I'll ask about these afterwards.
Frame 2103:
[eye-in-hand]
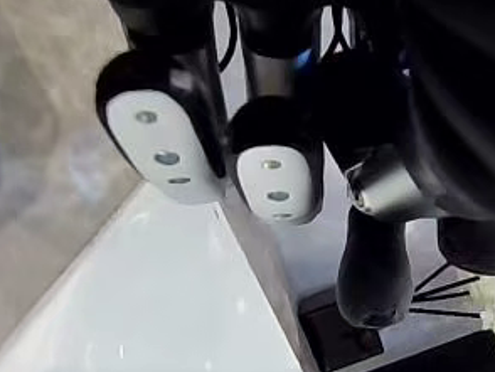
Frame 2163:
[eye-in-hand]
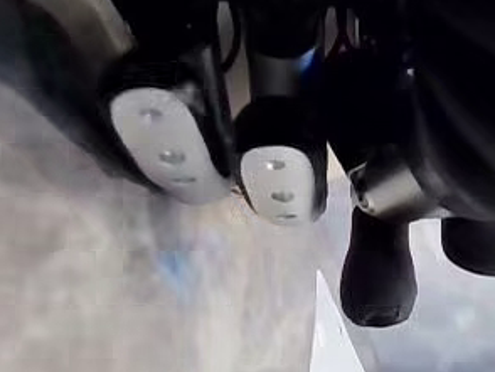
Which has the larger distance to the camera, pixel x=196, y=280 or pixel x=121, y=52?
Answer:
pixel x=196, y=280
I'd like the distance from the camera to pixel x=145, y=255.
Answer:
10.2 centimetres
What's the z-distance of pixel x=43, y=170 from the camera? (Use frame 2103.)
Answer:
17.5 centimetres
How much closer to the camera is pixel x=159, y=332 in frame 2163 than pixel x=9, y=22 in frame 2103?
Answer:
6.1 centimetres
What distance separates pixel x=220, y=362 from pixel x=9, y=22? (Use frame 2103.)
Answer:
14.1 centimetres
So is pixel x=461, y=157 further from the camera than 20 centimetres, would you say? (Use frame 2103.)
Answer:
no
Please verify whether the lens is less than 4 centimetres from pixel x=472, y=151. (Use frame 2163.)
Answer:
no
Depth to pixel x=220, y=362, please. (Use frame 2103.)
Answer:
21.7 centimetres
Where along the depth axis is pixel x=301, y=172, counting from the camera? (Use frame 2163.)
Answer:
9.3 centimetres
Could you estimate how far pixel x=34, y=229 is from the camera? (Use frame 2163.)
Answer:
7.5 centimetres
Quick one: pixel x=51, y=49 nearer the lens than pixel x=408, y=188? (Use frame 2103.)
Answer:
no
